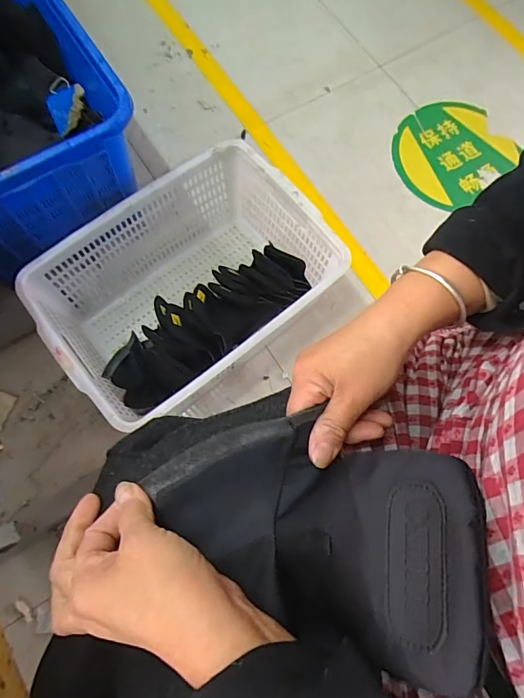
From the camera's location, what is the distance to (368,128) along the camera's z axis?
127.8cm

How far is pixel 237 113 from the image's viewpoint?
1.276 meters

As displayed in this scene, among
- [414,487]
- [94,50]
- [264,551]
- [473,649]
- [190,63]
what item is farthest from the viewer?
[190,63]

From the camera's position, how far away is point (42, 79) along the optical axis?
1033 mm

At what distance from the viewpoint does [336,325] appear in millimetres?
1097

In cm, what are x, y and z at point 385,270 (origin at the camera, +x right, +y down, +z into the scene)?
(32.4, -20.7, 112.5)

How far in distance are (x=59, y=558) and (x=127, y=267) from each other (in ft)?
2.803

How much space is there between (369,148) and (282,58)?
39.4 cm

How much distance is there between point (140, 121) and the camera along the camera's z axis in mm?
1232

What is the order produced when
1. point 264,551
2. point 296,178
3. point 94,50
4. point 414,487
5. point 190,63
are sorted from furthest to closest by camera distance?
1. point 190,63
2. point 296,178
3. point 94,50
4. point 264,551
5. point 414,487

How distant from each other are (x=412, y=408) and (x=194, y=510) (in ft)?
0.615

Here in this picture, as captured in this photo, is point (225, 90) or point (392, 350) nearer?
point (392, 350)

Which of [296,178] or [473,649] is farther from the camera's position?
[296,178]

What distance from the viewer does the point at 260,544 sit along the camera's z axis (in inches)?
11.28

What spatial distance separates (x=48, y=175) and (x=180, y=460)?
751 mm

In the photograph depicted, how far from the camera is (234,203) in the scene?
1109 mm

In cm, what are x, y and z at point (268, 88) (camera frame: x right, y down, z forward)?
(1.9, -78.6, 128.6)

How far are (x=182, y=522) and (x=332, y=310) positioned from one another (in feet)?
2.825

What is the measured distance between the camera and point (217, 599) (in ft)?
0.734

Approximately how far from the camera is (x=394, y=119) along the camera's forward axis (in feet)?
4.194

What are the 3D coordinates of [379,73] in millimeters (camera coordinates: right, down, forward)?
(367, -862, 1338)

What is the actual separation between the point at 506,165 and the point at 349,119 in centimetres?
48.1

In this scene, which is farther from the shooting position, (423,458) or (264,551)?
(264,551)
